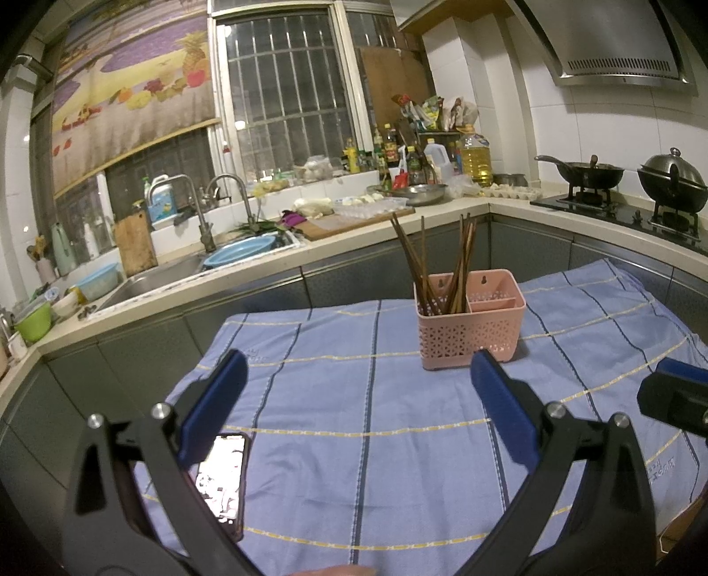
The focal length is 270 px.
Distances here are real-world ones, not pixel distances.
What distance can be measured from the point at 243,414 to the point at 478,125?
1461mm

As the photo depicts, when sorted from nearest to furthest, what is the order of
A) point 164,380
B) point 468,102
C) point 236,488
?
point 236,488
point 164,380
point 468,102

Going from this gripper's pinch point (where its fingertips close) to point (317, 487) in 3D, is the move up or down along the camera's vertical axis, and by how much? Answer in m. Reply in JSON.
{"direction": "down", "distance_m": 0.203}

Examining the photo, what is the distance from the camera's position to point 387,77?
121.4 centimetres

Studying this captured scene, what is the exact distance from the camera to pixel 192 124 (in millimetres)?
936

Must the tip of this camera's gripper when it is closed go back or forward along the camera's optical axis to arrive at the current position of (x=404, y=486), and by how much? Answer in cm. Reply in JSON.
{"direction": "forward", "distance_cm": 10.4}

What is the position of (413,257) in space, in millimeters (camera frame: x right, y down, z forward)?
(86, -35, 419)

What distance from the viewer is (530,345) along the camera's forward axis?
384mm

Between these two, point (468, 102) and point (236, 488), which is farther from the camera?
point (468, 102)

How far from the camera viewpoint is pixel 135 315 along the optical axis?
586 millimetres

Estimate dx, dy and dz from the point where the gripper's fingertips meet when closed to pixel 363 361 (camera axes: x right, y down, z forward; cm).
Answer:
(0.9, 9.9, 30.4)

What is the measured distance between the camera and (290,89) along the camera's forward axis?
120.9 centimetres

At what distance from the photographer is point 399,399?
13.91 inches

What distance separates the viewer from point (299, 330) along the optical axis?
54.3cm

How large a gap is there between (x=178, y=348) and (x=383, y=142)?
4.285 ft

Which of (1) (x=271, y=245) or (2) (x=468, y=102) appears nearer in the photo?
(1) (x=271, y=245)

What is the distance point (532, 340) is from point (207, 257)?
1.012 m

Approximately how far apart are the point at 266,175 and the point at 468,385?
1323mm

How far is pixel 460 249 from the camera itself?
0.406m

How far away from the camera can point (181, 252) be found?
100.9 cm

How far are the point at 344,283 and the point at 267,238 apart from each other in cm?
32.6

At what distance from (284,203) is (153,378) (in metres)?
0.888

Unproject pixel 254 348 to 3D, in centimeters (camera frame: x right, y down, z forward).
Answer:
(-20.5, 13.5, 50.1)

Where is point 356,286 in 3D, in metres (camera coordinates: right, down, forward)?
(-0.005, 0.017, 0.816)

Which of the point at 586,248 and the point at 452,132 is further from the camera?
the point at 452,132

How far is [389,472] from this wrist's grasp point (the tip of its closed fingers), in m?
0.226

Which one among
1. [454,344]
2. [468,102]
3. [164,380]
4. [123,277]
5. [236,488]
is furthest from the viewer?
[468,102]
